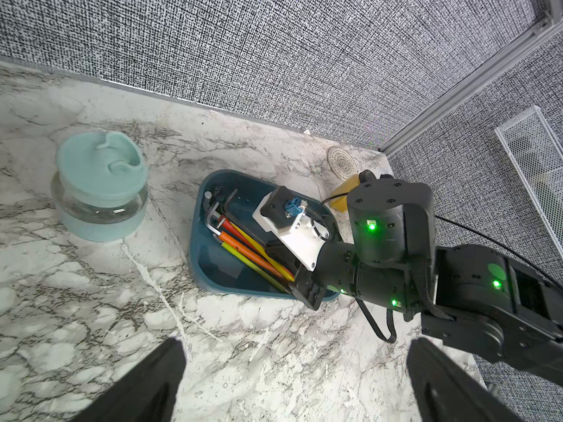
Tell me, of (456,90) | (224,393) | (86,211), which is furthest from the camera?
(456,90)

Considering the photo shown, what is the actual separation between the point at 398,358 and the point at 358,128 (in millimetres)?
561

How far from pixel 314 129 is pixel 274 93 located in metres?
0.17

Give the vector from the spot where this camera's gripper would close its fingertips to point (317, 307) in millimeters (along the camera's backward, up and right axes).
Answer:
(-206, -65, 42)

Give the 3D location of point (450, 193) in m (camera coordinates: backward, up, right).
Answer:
(-0.686, 0.048, 0.509)

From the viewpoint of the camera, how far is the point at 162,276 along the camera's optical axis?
29.9 centimetres

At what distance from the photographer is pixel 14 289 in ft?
0.76

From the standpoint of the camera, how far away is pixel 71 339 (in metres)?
0.24

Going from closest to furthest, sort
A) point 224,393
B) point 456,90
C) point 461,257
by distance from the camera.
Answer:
point 461,257, point 224,393, point 456,90

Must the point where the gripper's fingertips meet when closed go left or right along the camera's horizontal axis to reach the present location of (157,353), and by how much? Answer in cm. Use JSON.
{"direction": "left", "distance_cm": 4.8}

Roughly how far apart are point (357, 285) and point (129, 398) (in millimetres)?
210

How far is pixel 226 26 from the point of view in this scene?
14.93 inches

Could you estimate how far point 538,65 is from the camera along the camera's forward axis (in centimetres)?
54.7

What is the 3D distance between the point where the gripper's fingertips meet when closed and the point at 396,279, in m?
0.16

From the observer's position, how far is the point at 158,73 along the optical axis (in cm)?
40.7

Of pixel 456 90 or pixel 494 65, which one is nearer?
pixel 494 65

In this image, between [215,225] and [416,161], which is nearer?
[215,225]

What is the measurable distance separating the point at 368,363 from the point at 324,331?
0.11m

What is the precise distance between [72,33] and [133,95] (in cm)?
8.8

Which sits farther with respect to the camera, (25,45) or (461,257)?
(25,45)

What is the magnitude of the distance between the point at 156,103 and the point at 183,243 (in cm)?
22.7

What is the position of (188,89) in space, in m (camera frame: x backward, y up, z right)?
(-0.446, 0.209, -0.170)

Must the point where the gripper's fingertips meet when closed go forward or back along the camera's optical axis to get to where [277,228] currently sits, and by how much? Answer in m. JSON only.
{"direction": "forward", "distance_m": 0.165}

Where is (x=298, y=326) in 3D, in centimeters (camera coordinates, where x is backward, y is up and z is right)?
(-37.0, -17.2, 2.8)

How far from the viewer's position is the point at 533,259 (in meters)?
0.55

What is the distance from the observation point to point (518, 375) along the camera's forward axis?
56.1 centimetres

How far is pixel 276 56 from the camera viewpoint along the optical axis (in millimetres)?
442
